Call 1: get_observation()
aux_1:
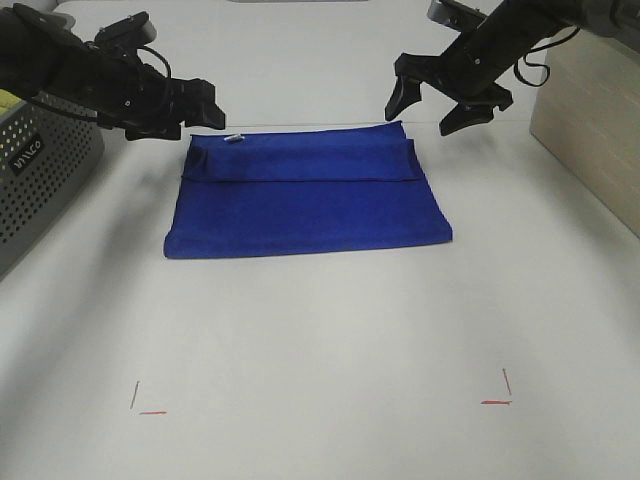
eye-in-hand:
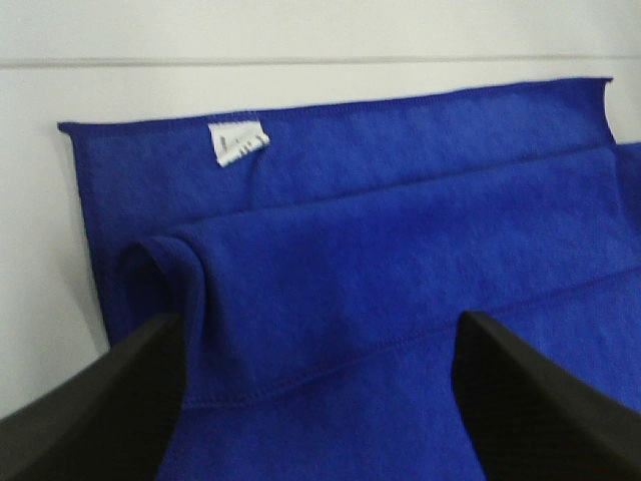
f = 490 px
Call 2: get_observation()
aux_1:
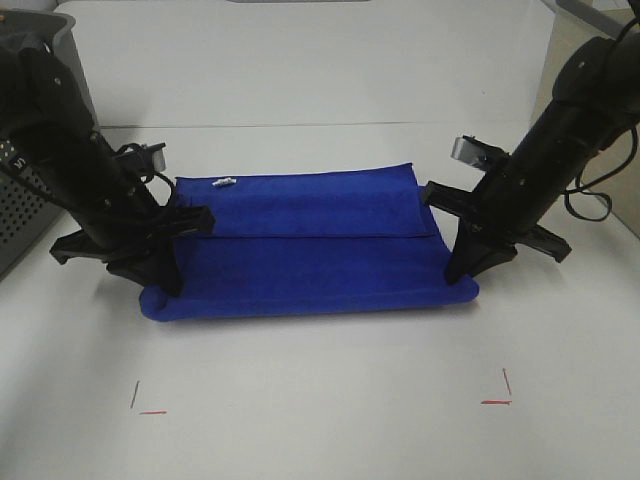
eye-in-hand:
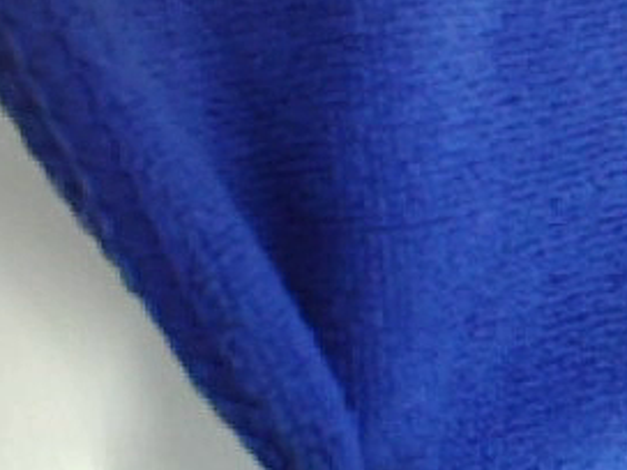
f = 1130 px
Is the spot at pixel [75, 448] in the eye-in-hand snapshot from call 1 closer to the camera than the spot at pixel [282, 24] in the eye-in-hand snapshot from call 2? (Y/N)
Y.
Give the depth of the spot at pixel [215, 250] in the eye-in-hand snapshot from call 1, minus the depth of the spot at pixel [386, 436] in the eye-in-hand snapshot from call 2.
7.5 centimeters.
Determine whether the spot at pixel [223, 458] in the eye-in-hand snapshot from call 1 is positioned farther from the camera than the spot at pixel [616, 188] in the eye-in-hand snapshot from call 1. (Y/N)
N.
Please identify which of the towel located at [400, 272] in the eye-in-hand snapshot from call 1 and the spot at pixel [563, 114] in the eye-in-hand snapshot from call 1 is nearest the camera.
The towel located at [400, 272] in the eye-in-hand snapshot from call 1.
